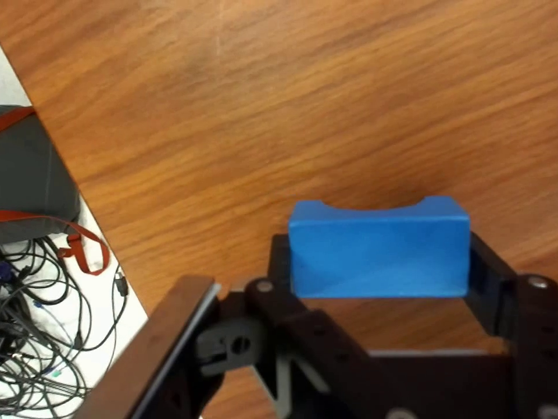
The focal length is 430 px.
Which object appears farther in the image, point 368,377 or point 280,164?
point 280,164

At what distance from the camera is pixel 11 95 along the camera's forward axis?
103.7cm

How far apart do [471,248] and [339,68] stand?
0.089m

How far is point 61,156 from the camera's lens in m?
0.208

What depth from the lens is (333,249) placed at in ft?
0.490

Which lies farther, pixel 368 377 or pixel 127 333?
pixel 127 333

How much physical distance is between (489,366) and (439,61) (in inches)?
4.87

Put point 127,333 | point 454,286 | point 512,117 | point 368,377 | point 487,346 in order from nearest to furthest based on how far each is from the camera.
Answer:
point 368,377 < point 454,286 < point 512,117 < point 487,346 < point 127,333

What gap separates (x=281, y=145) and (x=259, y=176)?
0.017 meters

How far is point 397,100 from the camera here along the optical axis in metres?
0.174

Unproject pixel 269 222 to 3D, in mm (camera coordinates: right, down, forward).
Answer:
(-4, 6, 198)

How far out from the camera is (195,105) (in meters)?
0.190

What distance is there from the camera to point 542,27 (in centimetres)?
15.8

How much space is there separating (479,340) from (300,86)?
0.141m

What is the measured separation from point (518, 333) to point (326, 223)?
0.234 feet

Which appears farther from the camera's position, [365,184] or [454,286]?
[365,184]

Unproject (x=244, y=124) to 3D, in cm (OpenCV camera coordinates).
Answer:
(-1.5, -3.7, 18.9)

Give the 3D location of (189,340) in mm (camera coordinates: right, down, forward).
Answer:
(-20, 30, 99)

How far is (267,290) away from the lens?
11.9 cm

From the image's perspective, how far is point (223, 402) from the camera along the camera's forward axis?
225 millimetres

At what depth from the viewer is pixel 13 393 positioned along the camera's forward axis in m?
1.247

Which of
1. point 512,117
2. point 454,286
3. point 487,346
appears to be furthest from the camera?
point 487,346

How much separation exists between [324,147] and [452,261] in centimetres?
7.3
